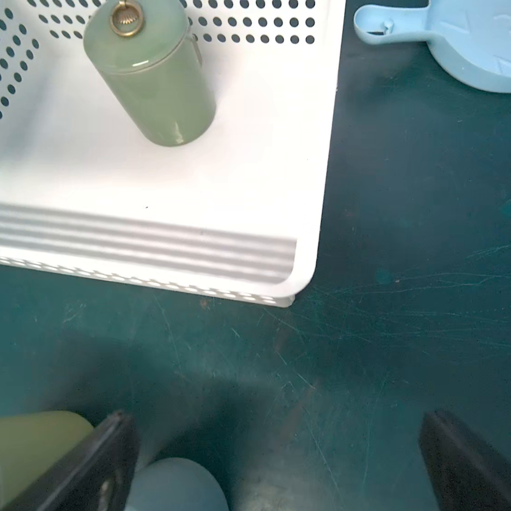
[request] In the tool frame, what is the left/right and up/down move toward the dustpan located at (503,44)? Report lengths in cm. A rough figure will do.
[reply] 21 to the right / 13 up
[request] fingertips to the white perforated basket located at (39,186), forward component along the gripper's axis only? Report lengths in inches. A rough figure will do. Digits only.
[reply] 9
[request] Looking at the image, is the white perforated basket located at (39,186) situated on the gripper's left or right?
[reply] left
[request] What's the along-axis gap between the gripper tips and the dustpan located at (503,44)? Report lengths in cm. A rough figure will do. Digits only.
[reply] 29
